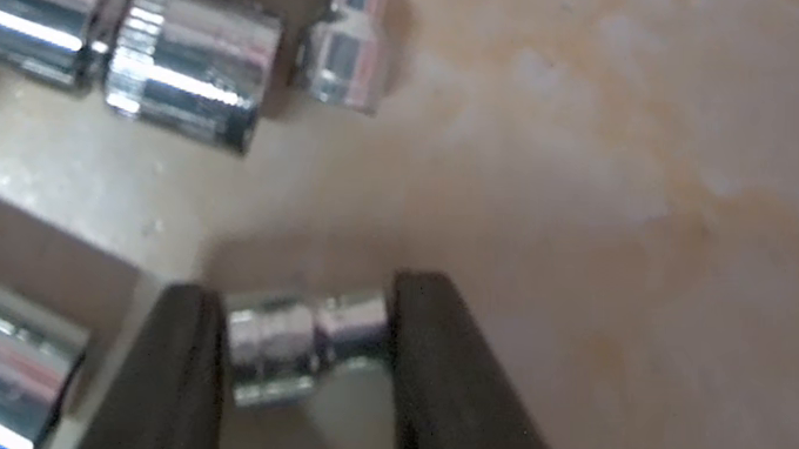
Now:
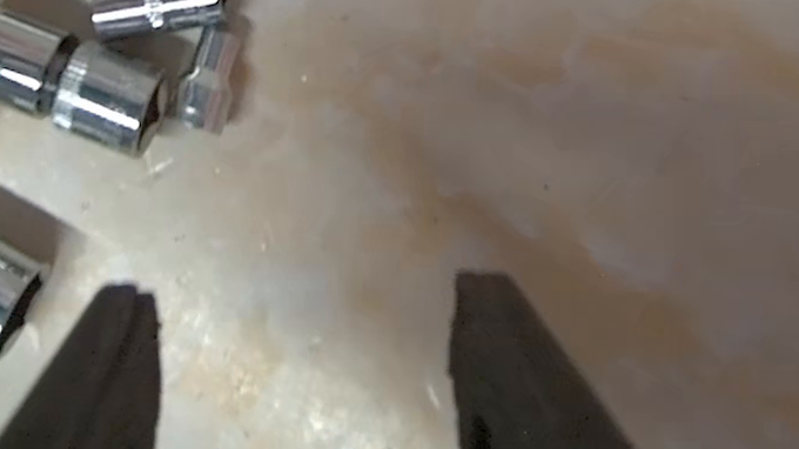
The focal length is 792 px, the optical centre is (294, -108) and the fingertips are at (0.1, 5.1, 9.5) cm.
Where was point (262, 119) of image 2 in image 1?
[430, 87]
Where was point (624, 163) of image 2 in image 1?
out of view
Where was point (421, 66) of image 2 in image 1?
out of view
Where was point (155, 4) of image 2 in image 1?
out of view
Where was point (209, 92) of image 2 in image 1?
[359, 47]
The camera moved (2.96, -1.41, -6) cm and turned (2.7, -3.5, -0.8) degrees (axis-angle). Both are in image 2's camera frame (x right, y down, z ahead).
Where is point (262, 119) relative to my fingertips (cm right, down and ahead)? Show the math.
Match in image 1: (430, 87)
Lens distortion: small
Corrected for the turn = (430, 87) rotated by (-2.7, 3.5, 0.8) degrees = (479, 132)
Parallax in x = 479 - 262 = 217 px
Pixels from centre = 479 - 294 = 185 px
Depth = (focal length × move right - pixels from centre × move ahead) / parallax = (792 × 2.96 - 185 × (-6)) / 217 = (2344.32 - (-1110)) / 217 = 3454.32 / 217 = 15.9 cm
Right of the camera ≈ -0.6 cm
Down from the camera ≈ 4.3 cm
Offset = (right, down, depth) - fingertips = (-0.6, 4.3, 15.9) - (0.1, 5.1, 9.5) = (-0.7, -0.8, 6.4) cm
Between the fingers? no
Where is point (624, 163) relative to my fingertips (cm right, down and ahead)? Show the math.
Match in image 1: out of view, so can't triangulate
Depth by eye ≈ 15.2 cm
Right of the camera ≈ 6.3 cm
Down from the camera ≈ 4.9 cm
Offset = (right, down, depth) - fingertips = (6.3, 4.9, 15.2) - (0.1, 5.1, 9.5) = (6.2, -0.2, 5.7) cm
Between the fingers? no
